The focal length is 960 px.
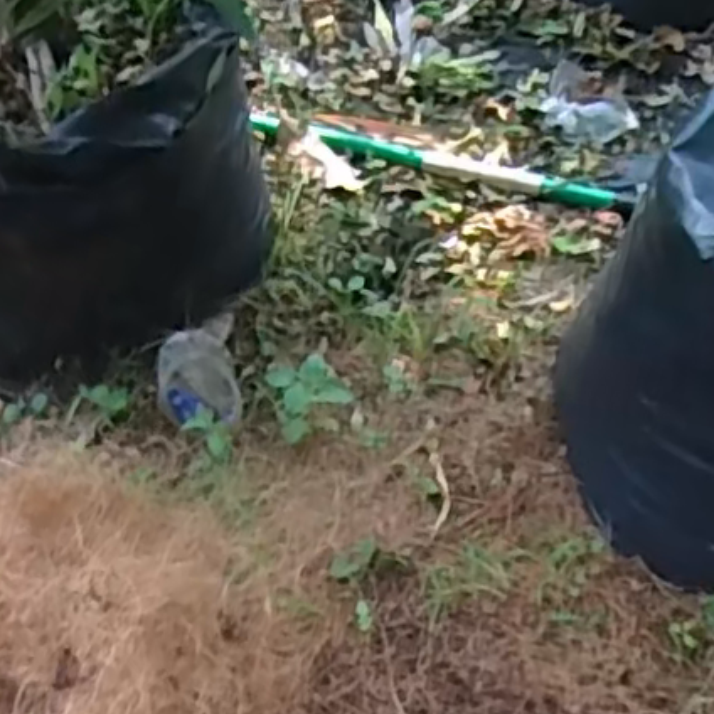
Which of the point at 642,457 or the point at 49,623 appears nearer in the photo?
the point at 49,623

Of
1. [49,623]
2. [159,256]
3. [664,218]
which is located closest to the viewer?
[49,623]

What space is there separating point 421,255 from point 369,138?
0.605ft

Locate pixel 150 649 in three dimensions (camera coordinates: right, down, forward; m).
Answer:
(-0.128, 0.181, 0.576)

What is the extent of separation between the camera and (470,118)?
3.789 feet

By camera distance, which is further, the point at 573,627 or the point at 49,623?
the point at 573,627

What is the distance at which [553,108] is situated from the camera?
45.96 inches

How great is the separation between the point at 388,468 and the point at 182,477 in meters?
0.171

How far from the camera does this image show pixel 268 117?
1135mm

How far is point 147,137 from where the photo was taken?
2.490 ft

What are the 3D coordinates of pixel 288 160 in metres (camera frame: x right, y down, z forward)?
(-0.079, -0.218, 1.095)

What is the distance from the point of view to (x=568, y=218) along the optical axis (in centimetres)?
104.2

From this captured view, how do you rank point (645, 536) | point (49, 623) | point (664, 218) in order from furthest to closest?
point (645, 536), point (664, 218), point (49, 623)

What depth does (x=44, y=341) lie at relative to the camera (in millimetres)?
828

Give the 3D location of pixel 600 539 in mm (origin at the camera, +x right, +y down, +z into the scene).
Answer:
(190, 146, 776)

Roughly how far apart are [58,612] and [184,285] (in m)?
0.355

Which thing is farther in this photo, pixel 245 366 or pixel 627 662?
pixel 245 366

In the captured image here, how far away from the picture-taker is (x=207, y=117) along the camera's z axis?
81.7cm

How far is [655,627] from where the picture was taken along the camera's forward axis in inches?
28.67

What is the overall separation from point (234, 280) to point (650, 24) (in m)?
0.675

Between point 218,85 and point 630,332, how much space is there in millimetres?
396

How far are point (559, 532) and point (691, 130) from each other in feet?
1.030

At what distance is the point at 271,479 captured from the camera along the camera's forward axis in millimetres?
781
